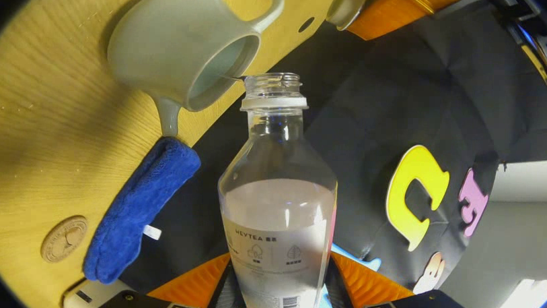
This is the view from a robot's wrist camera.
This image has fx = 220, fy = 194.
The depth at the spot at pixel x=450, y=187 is 57cm.
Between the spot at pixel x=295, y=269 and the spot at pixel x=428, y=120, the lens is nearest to the spot at pixel x=295, y=269.
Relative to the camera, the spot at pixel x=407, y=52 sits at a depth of 50cm.
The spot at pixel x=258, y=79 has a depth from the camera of 9cm.
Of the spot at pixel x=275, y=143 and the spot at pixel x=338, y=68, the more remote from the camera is the spot at pixel x=338, y=68.
